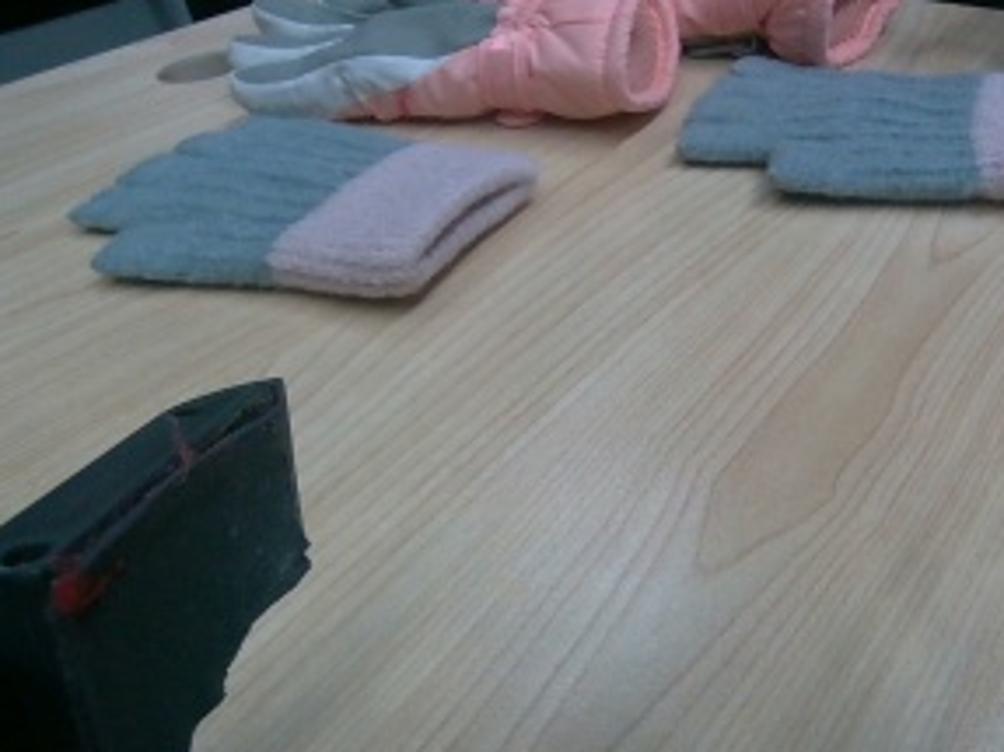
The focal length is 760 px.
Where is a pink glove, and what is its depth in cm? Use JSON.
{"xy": [816, 8], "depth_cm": 30.1}
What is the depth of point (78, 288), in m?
0.244
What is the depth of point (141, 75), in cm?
40.5
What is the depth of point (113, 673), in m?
0.060
